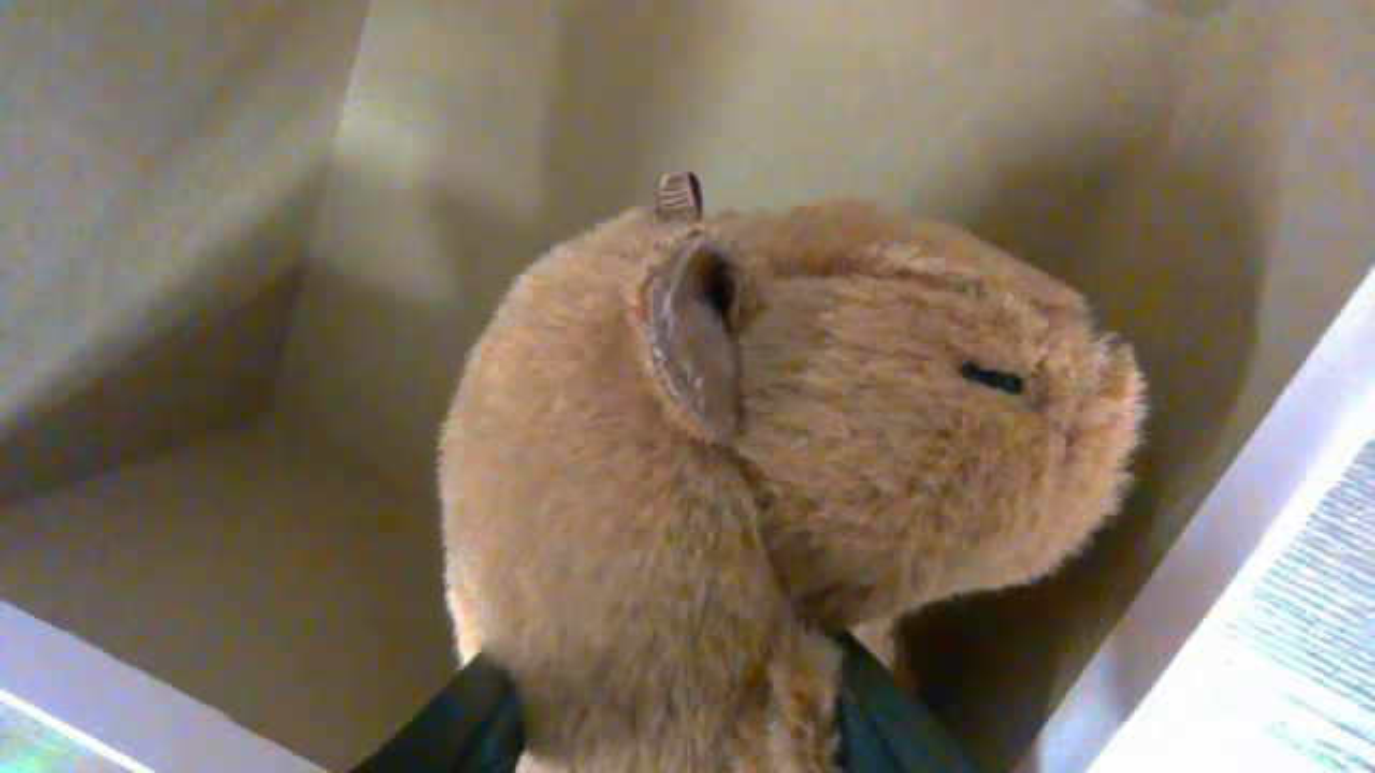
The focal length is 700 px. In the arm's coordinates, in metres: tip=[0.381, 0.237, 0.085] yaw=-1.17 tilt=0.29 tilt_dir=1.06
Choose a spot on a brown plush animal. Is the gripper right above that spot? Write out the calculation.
Brown plush animal: pixel (795, 494)
Going straight down, the gripper lands at: (679, 639)
Error right in the image ~ 0.015 m
Error up in the image ~ 0.025 m
Image right, in the arm's axes = (cos(yaw), sin(yaw)) = (cos(-1.17), sin(-1.17)) = (0.390, -0.921)
Image up, in the arm's axes = (-sin(yaw), cos(yaw)) = (0.921, 0.390)
Move = error right * image right + error up * image up = 0.015 * (0.390, -0.921) + 0.025 * (0.921, 0.390) = (0.029, -0.004) m
Goal = tip + move = (0.381, 0.237) + (0.029, -0.004) = (0.410, 0.233) m
Distance to move = sqrt(0.029**2 + (-0.004)**2) = 0.029 m
Lined up (within 0.02 m)? 0.029 >= 0.02, so no
